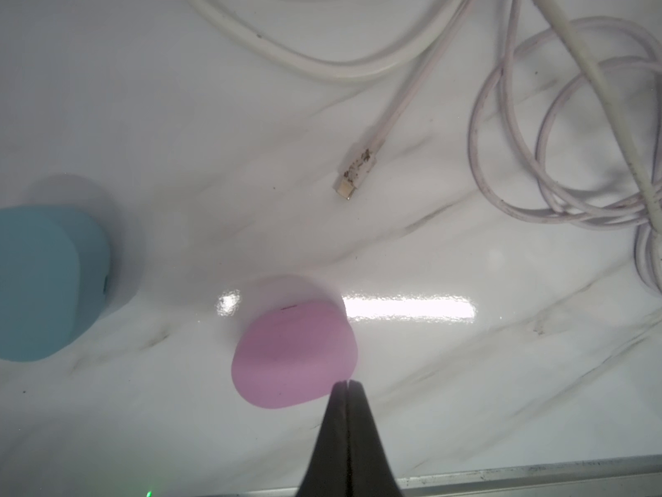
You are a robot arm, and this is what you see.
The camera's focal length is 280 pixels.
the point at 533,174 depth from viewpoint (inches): 5.7
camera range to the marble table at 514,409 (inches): 7.1
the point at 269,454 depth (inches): 6.7
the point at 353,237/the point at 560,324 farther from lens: point at 560,324
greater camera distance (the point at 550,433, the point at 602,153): point at 550,433
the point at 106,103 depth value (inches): 4.9
